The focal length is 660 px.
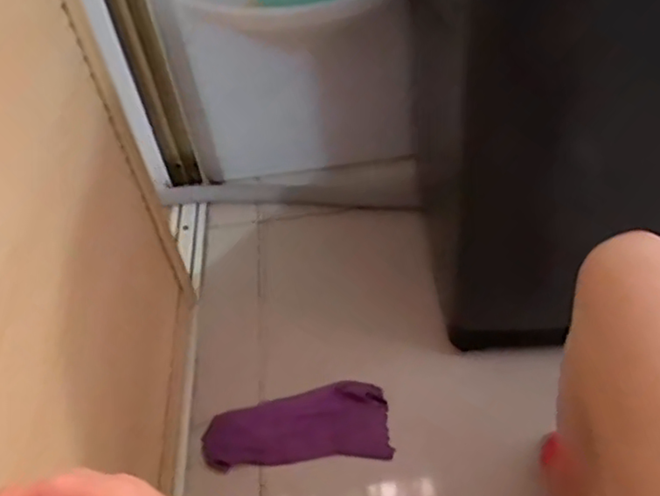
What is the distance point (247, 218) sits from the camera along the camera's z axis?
1643mm

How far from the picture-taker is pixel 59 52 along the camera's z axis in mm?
891

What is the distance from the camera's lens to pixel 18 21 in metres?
0.804

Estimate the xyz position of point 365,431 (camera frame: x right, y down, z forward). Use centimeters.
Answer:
(6.2, 31.3, 112.4)

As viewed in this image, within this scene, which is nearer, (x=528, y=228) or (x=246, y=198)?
(x=528, y=228)

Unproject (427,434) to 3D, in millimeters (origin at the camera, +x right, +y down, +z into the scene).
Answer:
(199, 381, 1344)

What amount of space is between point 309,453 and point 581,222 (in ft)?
1.911

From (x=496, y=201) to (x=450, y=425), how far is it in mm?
506

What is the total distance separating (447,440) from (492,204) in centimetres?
54.2

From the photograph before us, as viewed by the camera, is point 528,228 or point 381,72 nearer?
point 528,228

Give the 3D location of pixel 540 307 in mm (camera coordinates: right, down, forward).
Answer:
(362, 102, 1125)

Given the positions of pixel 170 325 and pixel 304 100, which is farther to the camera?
pixel 304 100

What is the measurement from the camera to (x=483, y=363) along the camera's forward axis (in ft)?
4.071

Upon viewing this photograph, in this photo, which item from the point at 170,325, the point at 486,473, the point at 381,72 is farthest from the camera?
the point at 381,72

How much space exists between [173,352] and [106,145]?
399 millimetres

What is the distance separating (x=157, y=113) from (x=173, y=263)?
0.429 m

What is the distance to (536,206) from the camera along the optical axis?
3.476 ft

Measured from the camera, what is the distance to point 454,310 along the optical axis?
1163 mm

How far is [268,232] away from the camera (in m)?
1.561

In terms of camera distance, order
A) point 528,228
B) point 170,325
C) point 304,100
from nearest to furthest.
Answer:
point 528,228 → point 170,325 → point 304,100

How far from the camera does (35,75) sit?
0.837 meters

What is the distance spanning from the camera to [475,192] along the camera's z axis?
106.8 cm

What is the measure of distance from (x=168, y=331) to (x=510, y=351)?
62.5cm
